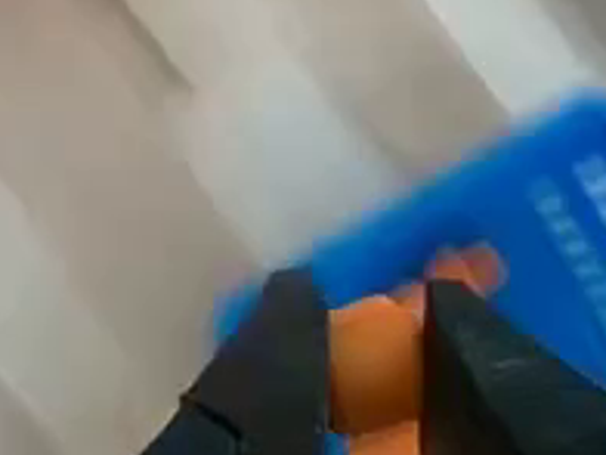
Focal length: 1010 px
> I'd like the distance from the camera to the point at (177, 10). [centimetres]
Its depth is about 28.8 cm.
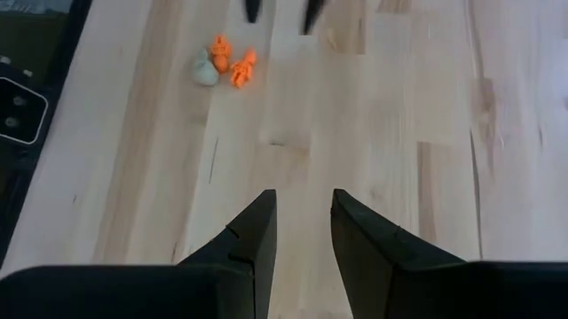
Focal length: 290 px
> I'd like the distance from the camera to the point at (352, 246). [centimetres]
Its depth is about 8.4 cm.
